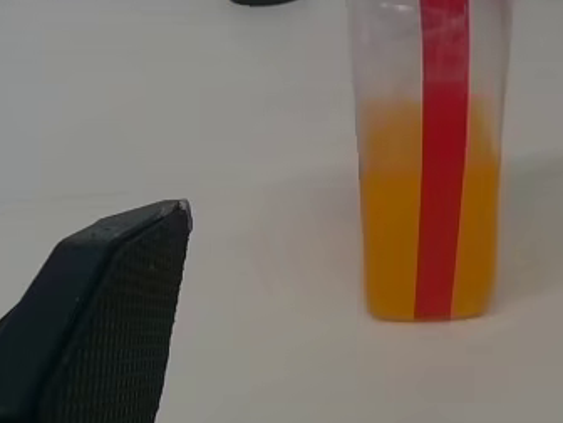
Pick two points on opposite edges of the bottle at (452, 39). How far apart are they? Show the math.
True size ≈ 4.1 cm
Edges: (351, 39), (508, 39)
Size in the image = 508 − 351 = 157 px
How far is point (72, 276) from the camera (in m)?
0.071
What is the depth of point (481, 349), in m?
0.209
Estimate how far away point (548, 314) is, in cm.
22.0
